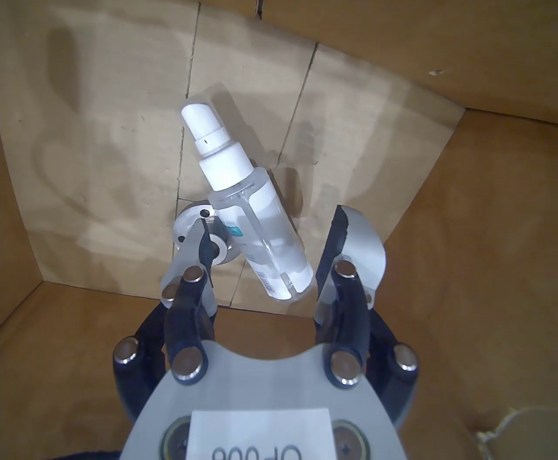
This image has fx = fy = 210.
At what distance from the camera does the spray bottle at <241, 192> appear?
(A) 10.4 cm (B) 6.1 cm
A
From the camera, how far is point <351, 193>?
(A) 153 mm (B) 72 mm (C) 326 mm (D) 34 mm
A
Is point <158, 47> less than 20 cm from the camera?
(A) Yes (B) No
A
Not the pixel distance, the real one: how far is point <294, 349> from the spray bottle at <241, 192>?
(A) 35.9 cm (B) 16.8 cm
B
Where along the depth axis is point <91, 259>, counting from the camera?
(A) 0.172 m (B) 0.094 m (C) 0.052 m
A
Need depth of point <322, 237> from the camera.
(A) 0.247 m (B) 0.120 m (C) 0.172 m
C
